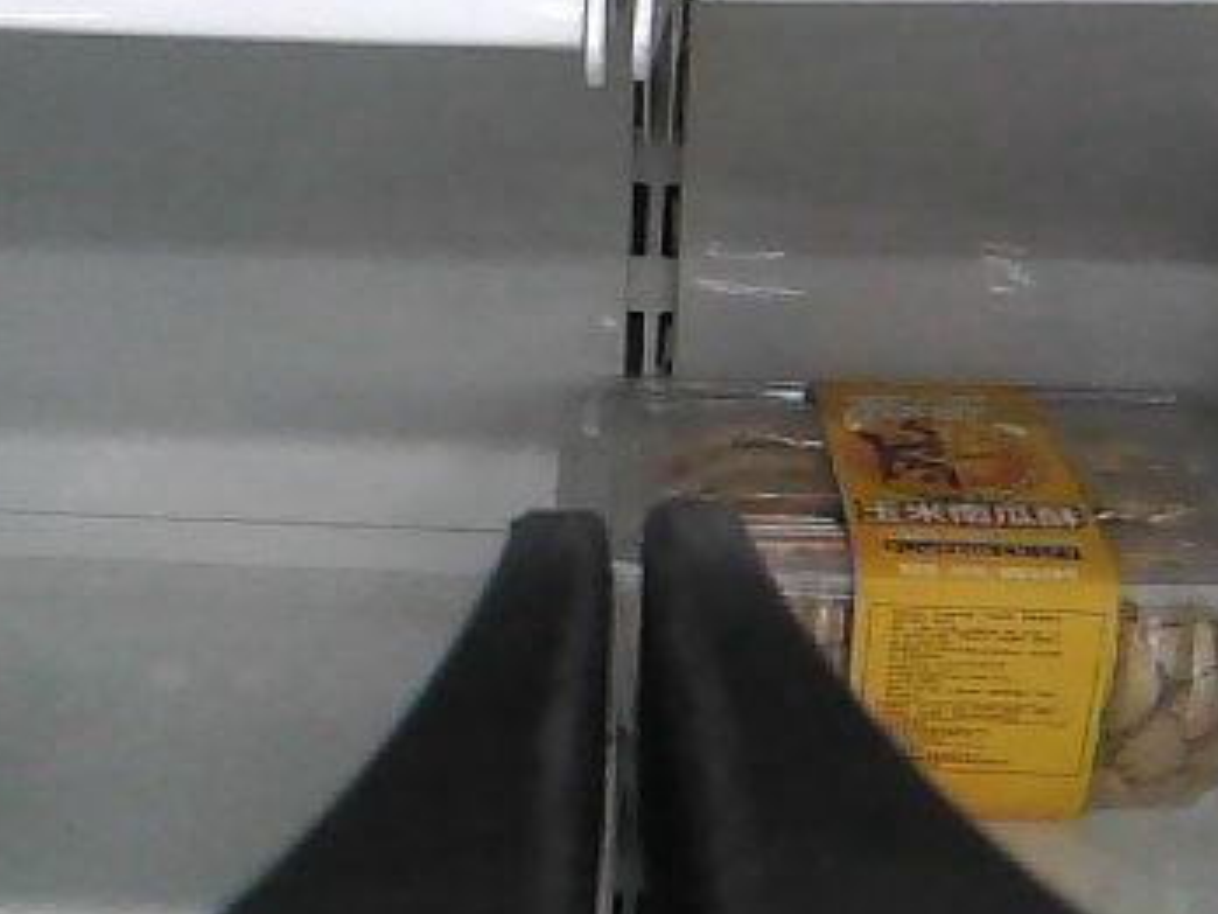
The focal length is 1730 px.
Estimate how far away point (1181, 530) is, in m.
0.518
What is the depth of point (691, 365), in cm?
64.7
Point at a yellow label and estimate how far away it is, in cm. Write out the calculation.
Location: (985, 618)
Edges: (854, 611), (1118, 578)
Apparent span = sqrt((1118 - 854)^2 + (611 - 578)^2) = 266 px
Actual span ≈ 7.3 cm
Depth = focal length * actual span / apparent span = 1730 * 7.3 / 266 = 47.5 cm
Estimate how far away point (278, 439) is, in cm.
66.4
